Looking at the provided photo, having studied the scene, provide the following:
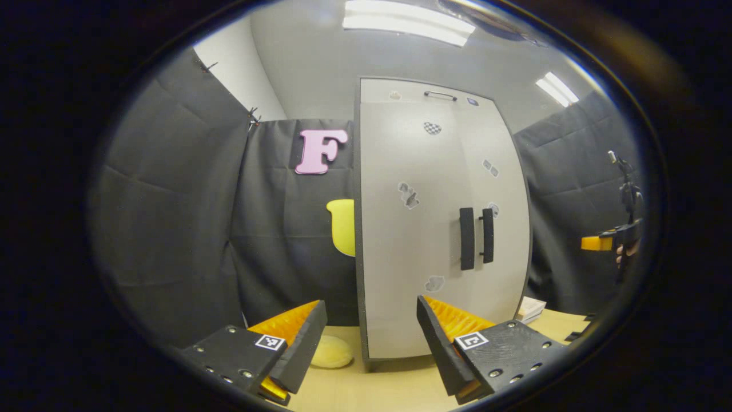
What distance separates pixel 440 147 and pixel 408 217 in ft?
0.738

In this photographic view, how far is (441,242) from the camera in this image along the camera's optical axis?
0.384m

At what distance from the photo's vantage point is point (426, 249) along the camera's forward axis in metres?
0.383

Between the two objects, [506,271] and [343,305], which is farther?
[343,305]

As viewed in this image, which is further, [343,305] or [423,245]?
[343,305]

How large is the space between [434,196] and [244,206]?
865mm

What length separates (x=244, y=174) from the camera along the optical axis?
830mm

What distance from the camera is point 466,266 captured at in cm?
33.9

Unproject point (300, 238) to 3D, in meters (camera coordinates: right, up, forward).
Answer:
(-0.310, -0.158, 0.823)

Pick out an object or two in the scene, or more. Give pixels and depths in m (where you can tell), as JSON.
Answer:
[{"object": "cabinet", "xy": [423, 229], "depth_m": 0.388}, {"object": "yellow sponge", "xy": [331, 352]}]

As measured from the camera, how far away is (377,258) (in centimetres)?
38.6

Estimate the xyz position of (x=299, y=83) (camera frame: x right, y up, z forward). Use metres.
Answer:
(-0.830, 1.789, 1.663)

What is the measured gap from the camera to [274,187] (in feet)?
2.821

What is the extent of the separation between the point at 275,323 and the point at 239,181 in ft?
3.247

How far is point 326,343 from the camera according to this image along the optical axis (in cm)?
54.6

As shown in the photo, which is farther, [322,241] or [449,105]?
[322,241]

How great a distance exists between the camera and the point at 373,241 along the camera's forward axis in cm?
39.0

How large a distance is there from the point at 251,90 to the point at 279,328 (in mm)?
2090
